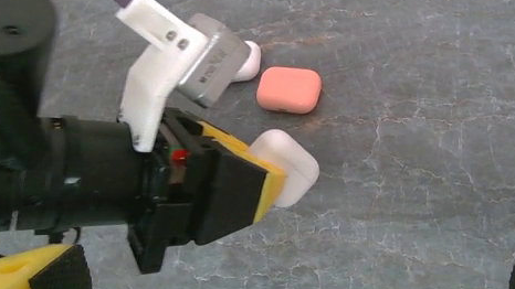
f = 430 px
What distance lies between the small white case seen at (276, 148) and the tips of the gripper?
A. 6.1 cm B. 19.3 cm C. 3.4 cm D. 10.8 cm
B
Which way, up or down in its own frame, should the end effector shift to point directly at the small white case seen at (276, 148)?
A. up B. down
B
